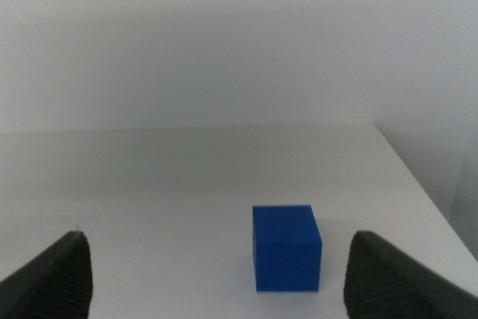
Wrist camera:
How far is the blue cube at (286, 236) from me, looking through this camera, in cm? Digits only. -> 32.7
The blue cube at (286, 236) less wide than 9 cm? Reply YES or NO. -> YES
